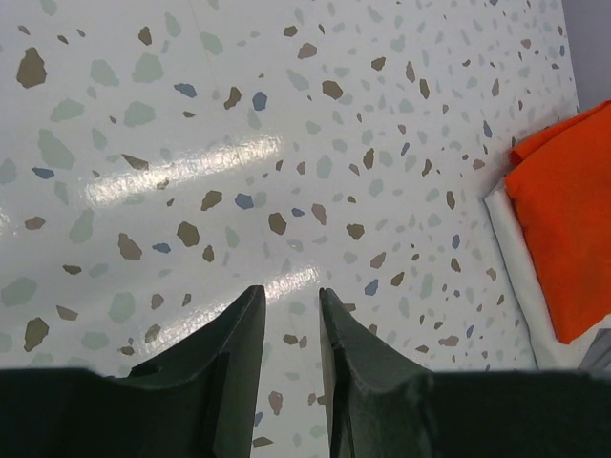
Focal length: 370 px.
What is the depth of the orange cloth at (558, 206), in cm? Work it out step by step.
Actual span ~ 25.4 cm
Opposite edges: (558, 124), (558, 339)
Span in pixels = 339 - 124 = 215 px
Distance from the camera = focal length * actual span / span in pixels = 370 * 25.4 / 215 = 43.7 cm
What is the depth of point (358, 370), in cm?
7.0
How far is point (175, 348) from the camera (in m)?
0.09
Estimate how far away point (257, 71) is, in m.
0.29
